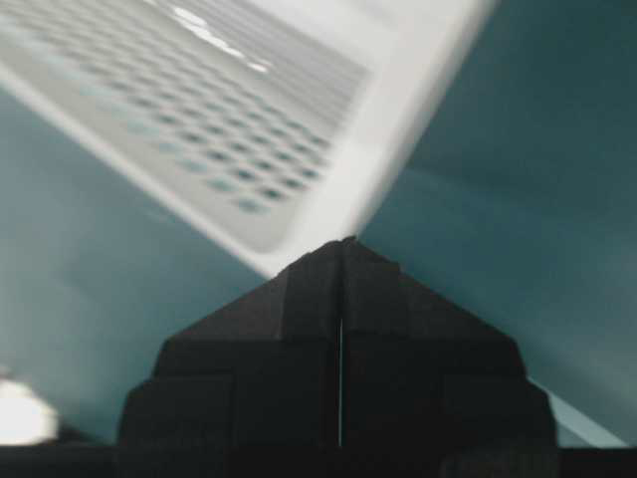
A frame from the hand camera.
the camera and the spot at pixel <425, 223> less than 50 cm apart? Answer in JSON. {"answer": true}
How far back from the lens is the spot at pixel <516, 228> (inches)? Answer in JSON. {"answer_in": 12.3}
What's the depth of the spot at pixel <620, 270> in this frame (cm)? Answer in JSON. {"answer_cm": 29.7}
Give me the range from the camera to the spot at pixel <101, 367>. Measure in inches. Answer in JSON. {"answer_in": 18.6}
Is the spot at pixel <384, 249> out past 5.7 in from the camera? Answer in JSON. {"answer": true}
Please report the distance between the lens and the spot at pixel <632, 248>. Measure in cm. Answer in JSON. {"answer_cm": 29.1}
